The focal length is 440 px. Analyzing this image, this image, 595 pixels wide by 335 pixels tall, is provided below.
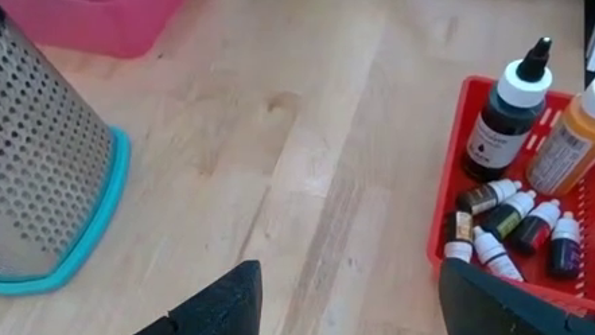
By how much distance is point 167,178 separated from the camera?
350 millimetres

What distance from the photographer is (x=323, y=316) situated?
0.916 feet

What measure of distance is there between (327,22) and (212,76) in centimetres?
12.9

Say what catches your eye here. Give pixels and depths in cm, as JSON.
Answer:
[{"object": "orange bottle", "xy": [586, 127], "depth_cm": 25.7}, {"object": "dark bottle", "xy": [504, 116], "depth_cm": 26.8}]

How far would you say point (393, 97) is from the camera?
0.383 meters

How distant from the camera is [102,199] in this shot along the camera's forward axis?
13.09 inches

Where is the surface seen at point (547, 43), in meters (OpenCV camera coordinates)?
(0.135, -0.067, 0.235)

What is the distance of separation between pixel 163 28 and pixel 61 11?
0.301 feet

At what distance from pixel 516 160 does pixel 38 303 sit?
36.1 cm

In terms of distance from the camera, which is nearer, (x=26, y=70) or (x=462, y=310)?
(x=462, y=310)

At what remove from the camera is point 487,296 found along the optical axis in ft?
0.263

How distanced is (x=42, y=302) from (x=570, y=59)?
1.562ft

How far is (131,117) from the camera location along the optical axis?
1.278 ft

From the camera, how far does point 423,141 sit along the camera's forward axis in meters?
0.354

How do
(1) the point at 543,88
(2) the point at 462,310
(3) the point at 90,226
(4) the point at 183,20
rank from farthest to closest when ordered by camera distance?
(4) the point at 183,20
(3) the point at 90,226
(1) the point at 543,88
(2) the point at 462,310

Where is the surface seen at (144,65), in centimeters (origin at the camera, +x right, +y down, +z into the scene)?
(-14.6, -9.7, 42.7)

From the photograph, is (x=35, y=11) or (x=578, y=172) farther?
(x=35, y=11)

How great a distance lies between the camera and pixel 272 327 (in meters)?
0.278
